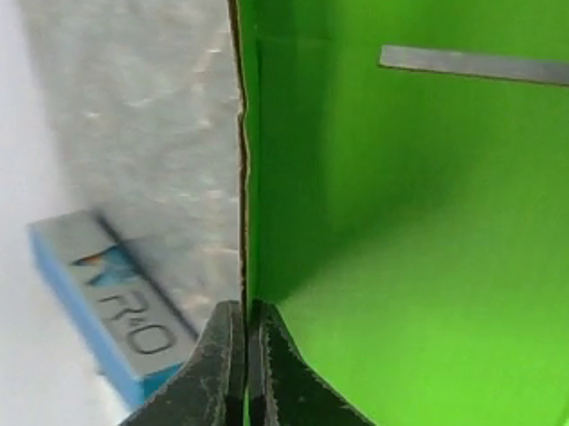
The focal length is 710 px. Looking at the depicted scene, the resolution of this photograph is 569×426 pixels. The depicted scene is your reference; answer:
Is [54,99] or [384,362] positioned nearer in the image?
[384,362]

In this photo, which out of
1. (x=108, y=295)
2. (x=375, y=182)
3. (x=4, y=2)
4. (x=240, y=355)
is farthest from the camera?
(x=4, y=2)

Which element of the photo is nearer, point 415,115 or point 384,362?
point 415,115

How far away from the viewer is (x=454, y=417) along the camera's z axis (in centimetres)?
16.5

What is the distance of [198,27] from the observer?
0.951ft

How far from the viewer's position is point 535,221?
13.8 centimetres

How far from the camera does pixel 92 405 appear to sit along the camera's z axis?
2.432 feet

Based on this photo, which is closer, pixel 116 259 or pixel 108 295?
pixel 108 295

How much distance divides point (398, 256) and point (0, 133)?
555 millimetres

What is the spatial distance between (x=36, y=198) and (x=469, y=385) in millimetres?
569

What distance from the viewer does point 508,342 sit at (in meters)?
0.15

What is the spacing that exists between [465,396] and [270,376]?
0.248 feet

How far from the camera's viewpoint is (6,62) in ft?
1.98

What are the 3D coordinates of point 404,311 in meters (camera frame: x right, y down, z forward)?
(0.026, 0.021, 0.152)

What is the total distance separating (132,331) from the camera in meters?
0.42

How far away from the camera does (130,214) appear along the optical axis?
1.494ft

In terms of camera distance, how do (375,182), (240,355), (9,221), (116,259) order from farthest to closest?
(9,221)
(116,259)
(375,182)
(240,355)

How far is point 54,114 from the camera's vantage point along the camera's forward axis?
1.782 feet

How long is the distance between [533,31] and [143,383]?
321 millimetres

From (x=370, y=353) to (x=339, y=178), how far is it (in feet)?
0.14

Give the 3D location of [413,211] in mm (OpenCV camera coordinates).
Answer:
(25, 0, 141)

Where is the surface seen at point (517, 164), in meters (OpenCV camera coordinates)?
(0.043, -0.009, 0.132)

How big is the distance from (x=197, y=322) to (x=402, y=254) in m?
0.28
